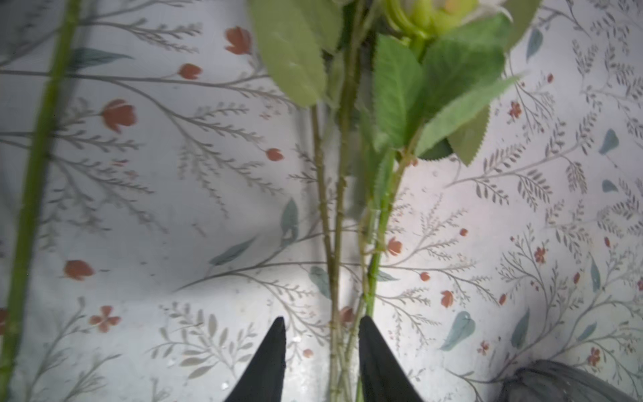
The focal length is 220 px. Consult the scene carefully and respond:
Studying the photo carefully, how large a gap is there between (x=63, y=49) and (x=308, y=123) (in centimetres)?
12.1

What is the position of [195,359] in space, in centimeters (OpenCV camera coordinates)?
(-6.9, 8.0, 12.2)

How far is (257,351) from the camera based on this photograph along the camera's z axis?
0.074 metres

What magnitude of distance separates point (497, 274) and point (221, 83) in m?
0.231

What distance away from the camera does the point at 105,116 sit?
115mm

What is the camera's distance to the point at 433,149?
0.515ft

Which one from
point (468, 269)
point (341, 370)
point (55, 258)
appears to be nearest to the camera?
point (55, 258)

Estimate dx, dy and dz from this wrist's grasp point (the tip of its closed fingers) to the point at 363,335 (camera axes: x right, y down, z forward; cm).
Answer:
(1.6, -0.4, -1.0)

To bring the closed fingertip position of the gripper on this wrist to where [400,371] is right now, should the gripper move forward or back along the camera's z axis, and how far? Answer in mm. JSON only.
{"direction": "back", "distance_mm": 28}

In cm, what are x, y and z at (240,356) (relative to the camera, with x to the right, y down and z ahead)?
(-4.6, 8.3, 12.8)

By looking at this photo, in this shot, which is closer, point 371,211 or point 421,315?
point 371,211

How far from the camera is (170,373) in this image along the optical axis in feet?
0.391

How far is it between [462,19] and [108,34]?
0.182 meters

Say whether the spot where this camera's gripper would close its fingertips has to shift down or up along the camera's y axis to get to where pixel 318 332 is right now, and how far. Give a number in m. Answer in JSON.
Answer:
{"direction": "down", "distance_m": 0.025}

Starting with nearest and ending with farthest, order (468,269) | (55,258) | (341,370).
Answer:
(55,258)
(341,370)
(468,269)

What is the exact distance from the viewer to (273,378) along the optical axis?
70 millimetres

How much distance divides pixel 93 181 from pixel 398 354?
0.201m

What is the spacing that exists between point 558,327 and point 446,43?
23.4 cm

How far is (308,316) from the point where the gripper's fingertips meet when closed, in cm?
4.7

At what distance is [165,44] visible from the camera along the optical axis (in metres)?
0.123

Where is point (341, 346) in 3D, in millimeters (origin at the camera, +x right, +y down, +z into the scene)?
(12, 86, 142)

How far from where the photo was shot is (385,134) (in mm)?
106

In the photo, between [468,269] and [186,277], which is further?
[468,269]

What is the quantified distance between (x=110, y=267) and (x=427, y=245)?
0.188 meters

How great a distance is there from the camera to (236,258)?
12.9cm

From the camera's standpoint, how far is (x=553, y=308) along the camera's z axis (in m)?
0.189

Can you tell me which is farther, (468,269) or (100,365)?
(468,269)
